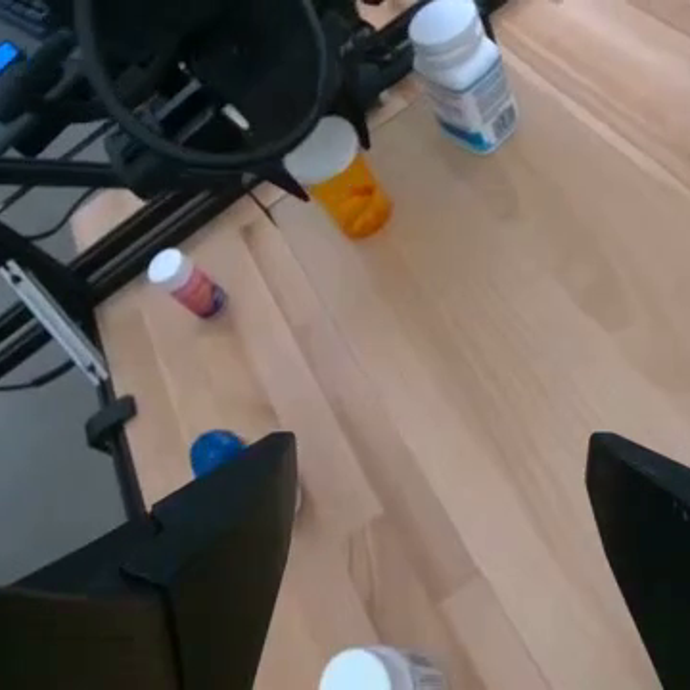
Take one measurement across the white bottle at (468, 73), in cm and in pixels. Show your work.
True size ≈ 4.6 cm
Opposite edges: (428, 92), (499, 59)
Size in pixels = √((499 − 428)² + (92 − 59)²) = 78 px
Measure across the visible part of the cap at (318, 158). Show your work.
True size ≈ 4.5 cm
Opposite edges: (297, 180), (352, 124)
Size in pixels = √((352 − 297)² + (180 − 124)²) = 78 px
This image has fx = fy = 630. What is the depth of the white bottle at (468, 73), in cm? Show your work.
Depth = focal length × true size / size in pixels = 630 × 4.6 / 78 = 37.2 cm
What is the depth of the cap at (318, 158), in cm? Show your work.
Depth = focal length × true size / size in pixels = 630 × 4.5 / 78 = 36.3 cm
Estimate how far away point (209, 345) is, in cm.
62.5
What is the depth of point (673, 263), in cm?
31.4
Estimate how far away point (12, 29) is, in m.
1.015
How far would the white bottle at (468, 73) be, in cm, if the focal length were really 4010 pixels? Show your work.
Depth = focal length × true size / size in pixels = 4010 × 4.6 / 78 = 236.5 cm
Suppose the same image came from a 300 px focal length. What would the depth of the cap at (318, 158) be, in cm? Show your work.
Depth = focal length × true size / size in pixels = 300 × 4.5 / 78 = 17.3 cm
